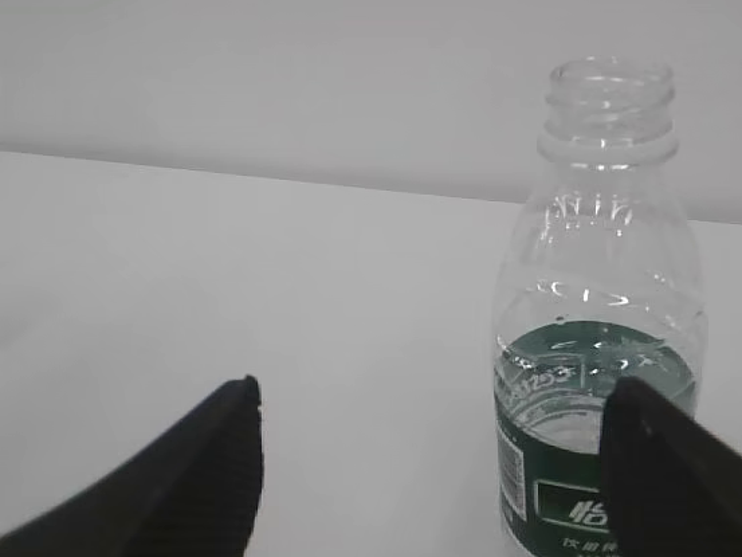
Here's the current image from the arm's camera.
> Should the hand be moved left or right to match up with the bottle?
right
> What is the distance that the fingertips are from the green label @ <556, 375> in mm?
around 72 millimeters
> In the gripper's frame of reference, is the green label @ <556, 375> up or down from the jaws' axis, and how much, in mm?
down by 30 millimeters
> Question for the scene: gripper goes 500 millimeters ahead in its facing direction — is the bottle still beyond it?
no
